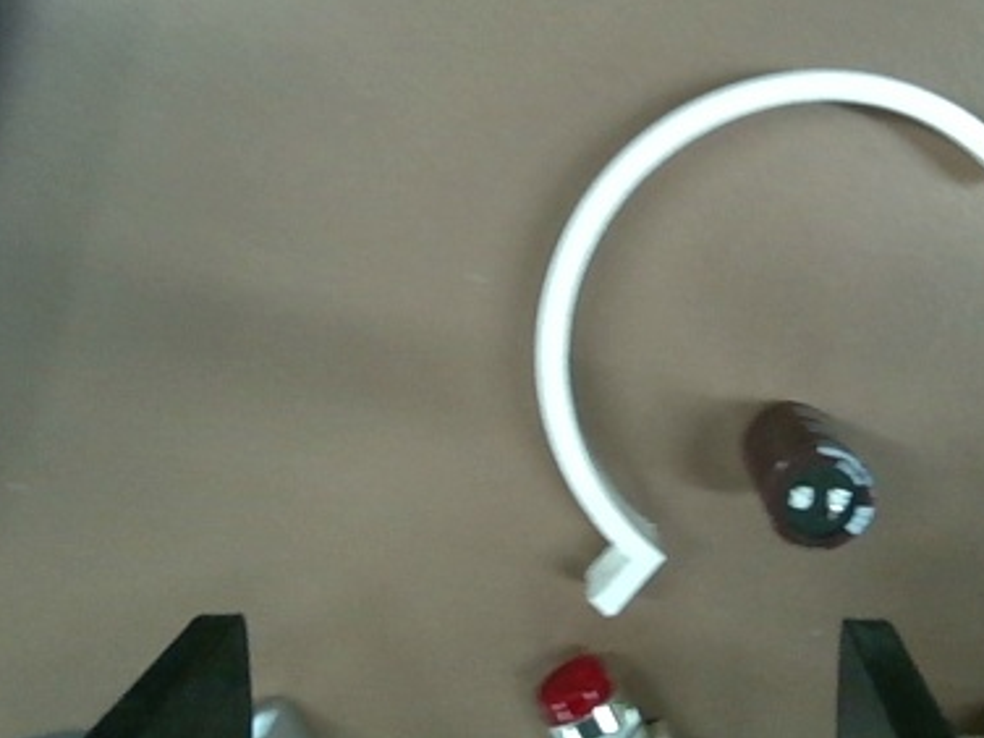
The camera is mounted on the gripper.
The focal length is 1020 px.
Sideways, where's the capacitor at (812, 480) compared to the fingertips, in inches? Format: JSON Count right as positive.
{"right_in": 2.6}
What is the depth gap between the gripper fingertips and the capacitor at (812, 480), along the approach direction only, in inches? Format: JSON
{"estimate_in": 4.3}
